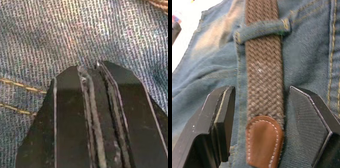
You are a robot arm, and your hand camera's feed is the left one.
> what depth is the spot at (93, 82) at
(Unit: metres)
About 0.081 metres.
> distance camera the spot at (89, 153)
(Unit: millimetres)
62 millimetres, roughly.
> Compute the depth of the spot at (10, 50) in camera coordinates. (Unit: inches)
About 3.9 inches.
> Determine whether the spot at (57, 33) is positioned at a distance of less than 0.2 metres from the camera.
yes
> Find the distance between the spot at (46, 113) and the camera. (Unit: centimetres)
Close to 7.1 centimetres.
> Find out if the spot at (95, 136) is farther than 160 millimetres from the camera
no
